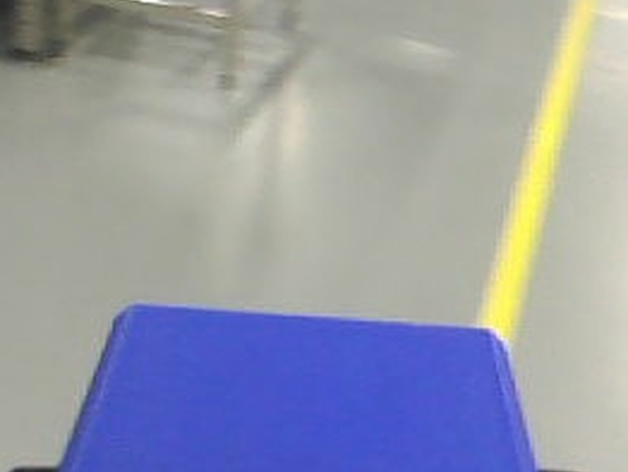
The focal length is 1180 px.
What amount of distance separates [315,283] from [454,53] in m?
1.439

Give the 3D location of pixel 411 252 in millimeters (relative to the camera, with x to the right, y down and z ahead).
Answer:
(190, 34, 2326)

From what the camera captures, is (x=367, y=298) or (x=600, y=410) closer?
(x=600, y=410)

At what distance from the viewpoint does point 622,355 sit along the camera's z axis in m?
2.075

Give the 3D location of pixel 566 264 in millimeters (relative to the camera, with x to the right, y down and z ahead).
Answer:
(500, 58, 2357)

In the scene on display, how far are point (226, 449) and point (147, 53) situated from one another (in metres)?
3.093

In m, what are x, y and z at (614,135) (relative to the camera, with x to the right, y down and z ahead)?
(0.751, -0.251, 2.989)

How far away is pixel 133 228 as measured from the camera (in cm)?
229.4

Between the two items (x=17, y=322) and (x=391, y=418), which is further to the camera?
(x=17, y=322)

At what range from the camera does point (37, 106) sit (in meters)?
2.770

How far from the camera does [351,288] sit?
7.152 ft

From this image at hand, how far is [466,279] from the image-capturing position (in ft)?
7.394

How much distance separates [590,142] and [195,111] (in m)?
0.967

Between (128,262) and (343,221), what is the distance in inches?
18.57

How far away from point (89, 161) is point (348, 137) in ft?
2.041

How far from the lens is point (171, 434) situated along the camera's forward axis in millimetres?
129

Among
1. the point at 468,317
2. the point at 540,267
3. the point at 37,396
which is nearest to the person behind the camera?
the point at 37,396

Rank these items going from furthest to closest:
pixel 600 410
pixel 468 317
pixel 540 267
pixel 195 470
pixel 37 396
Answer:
pixel 540 267, pixel 468 317, pixel 600 410, pixel 37 396, pixel 195 470

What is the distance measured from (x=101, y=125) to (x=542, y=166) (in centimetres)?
102.2

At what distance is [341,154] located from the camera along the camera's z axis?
270.5cm

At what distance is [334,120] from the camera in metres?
2.888

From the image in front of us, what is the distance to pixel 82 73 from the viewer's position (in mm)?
2980

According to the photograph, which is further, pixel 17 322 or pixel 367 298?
pixel 367 298
